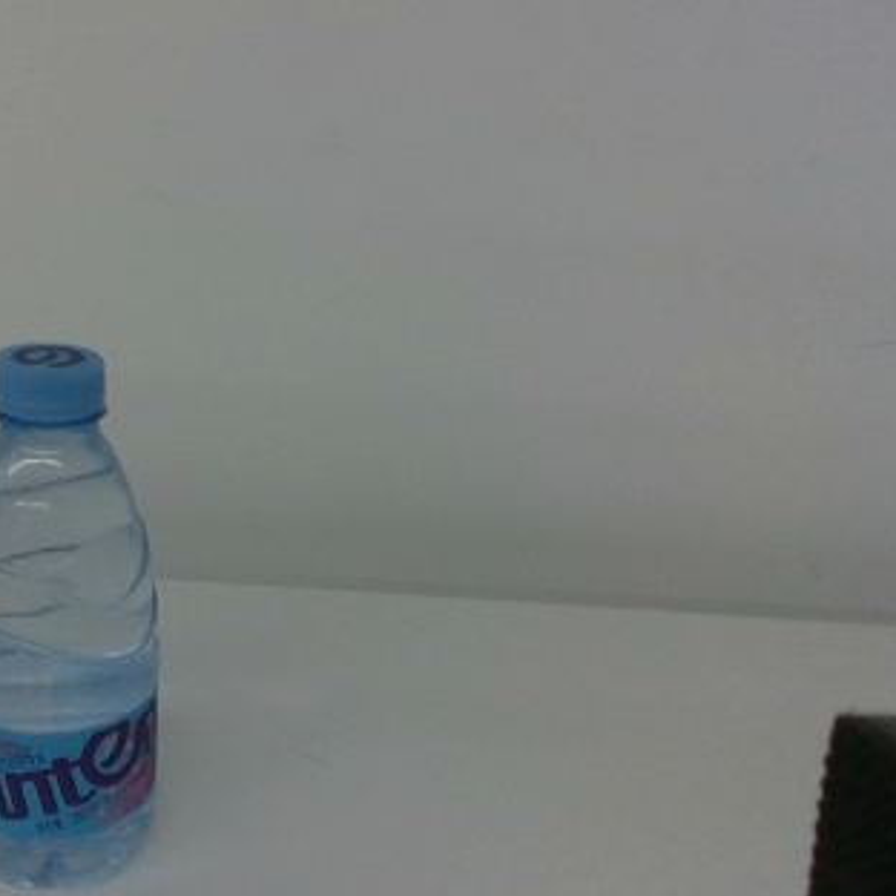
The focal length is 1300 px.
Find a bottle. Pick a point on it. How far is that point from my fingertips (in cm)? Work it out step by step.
Where the fingertips would meet: pixel (334, 861), depth: about 11.9 cm
Bottle: pixel (50, 587), depth: about 36.2 cm
Ahead = object depth - fingertip depth = 36.2 - 11.9 = 24.3 cm
Right of the fingertips: about -6.6 cm
Down from the fingertips: about -1.2 cm
Distance = sqrt(ahead^2 + right^2 + down^2) = sqrt(24.3^2 + (-6.6)^2 + (-1.2)^2) = 25.2 cm
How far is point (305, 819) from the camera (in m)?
0.451
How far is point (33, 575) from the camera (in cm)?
36.1
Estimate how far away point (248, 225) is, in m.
0.588
